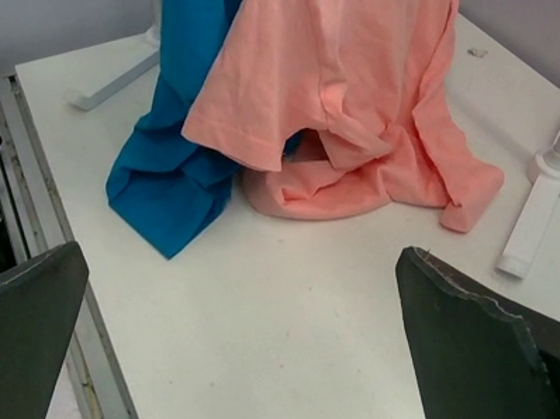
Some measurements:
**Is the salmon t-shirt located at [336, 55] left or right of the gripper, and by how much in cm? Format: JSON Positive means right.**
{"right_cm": 7.0}

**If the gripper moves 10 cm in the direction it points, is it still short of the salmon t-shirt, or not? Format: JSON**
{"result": true}

